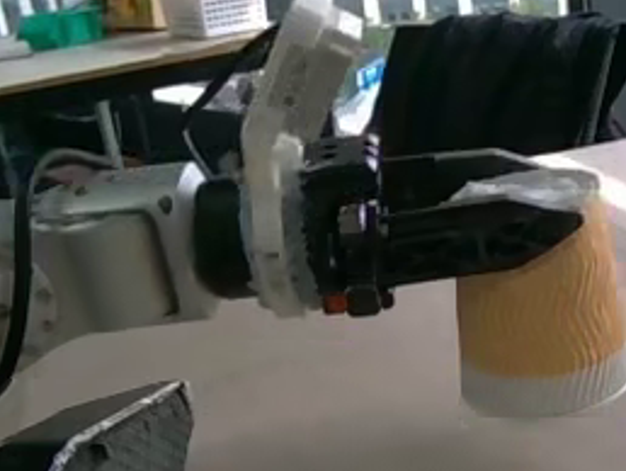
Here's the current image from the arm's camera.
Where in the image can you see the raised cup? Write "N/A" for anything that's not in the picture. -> 544,319
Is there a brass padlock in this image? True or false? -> false
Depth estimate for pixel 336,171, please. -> I'd estimate 34.9 centimetres.
